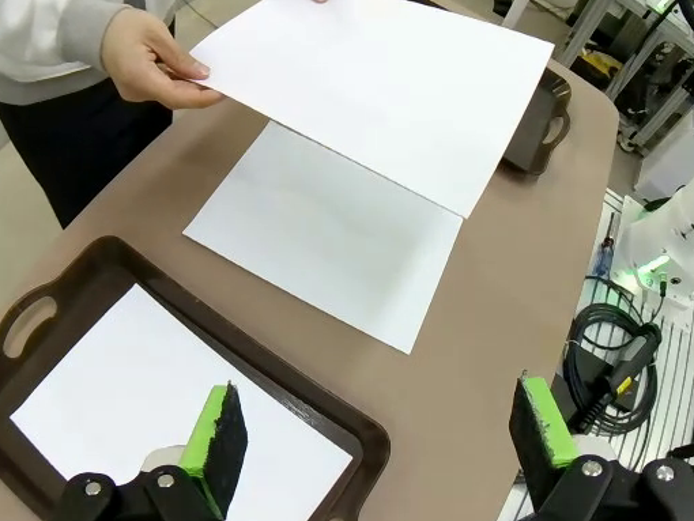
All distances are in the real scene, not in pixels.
| distance the spot at pixel [193, 472] to the spot at pixel [623, 76] | 2497 millimetres |
| the spot at pixel [632, 310] depth from viewpoint | 842 millimetres |
| the spot at pixel [244, 410] camera distance | 480 millimetres |
| range to the spot at pixel [112, 18] | 372 millimetres |
| farther of the spot at pixel [419, 491] and the spot at pixel [508, 223] | the spot at pixel [508, 223] |
| lens-to-spot at pixel [193, 472] distance | 100 millimetres |
| the spot at pixel [623, 76] camera depth | 1978 millimetres |
